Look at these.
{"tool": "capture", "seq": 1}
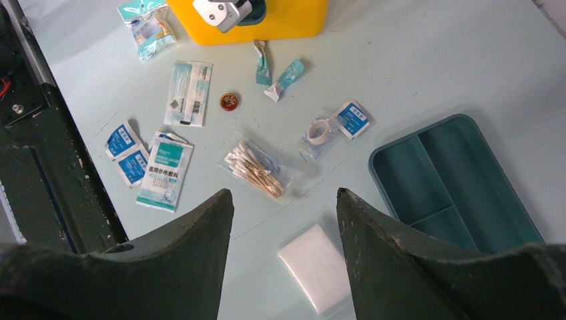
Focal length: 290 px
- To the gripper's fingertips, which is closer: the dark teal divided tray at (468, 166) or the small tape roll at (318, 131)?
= small tape roll
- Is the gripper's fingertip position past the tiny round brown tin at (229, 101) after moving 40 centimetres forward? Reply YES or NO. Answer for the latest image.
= YES
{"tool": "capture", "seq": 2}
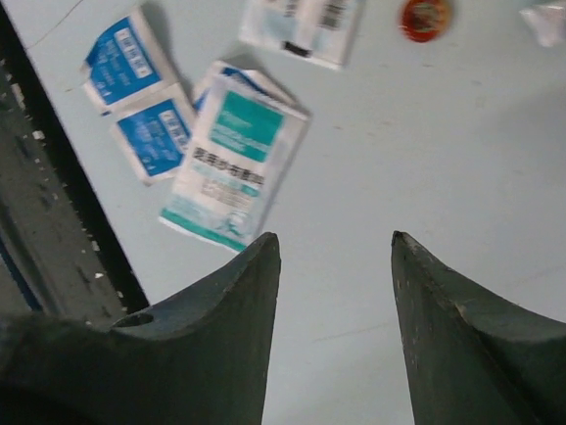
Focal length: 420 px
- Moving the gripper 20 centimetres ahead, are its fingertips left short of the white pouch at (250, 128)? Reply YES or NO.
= NO
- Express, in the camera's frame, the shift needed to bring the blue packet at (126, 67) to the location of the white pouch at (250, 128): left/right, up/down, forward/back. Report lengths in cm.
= 6.9 right, 3.3 down, 1.1 forward
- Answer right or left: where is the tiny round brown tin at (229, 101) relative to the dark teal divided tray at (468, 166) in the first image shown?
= left
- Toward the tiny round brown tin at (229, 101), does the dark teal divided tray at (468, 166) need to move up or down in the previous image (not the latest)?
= up
